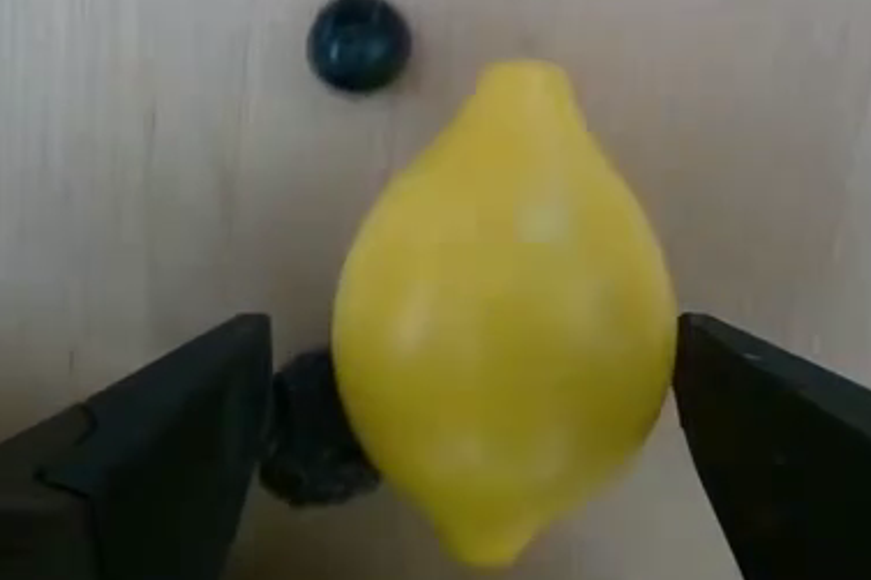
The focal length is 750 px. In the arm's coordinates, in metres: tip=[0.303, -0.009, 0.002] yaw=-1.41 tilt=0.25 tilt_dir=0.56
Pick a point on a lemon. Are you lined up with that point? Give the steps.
Lemon: pixel (507, 308)
Spot straight below the gripper: (477, 353)
Offset right in the image ≈ 0.004 m
Offset up in the image ≈ 0.011 m
Image right, in the arm's axes = (cos(yaw), sin(yaw)) = (cos(-1.41), sin(-1.41)) = (0.160, -0.987)
Image up, in the arm's axes = (-sin(yaw), cos(yaw)) = (0.987, 0.160)
Move = offset right × image right + offset up × image up = 0.004 × (0.160, -0.987) + 0.011 × (0.987, 0.160) = (0.011, -0.002) m
New position = tip + move = (0.303, -0.009) + (0.011, -0.002) = (0.314, -0.011) m
Length of the move = √(0.011² + (-0.002)²) = 0.011 m
Lined up (within 0.02 m)? 0.011 < 0.02, so yes
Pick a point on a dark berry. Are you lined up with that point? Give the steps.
Dark berry: pixel (354, 42)
Spot straight below the gripper: (477, 353)
Offset right in the image ≈ -0.018 m
Offset up in the image ≈ 0.045 m
Image right, in the arm's axes = (cos(yaw), sin(yaw)) = (cos(-1.41), sin(-1.41)) = (0.160, -0.987)
Image up, in the arm's axes = (-sin(yaw), cos(yaw)) = (0.987, 0.160)
Move = offset right × image right + offset up × image up = -0.018 × (0.160, -0.987) + 0.045 × (0.987, 0.160) = (0.042, 0.025) m
New position = tip + move = (0.303, -0.009) + (0.042, 0.025) = (0.345, 0.016) m
Length of the move = √(0.042² + 0.025²) = 0.049 m
Lined up (within 0.02 m)? 0.049 ≥ 0.02, so no
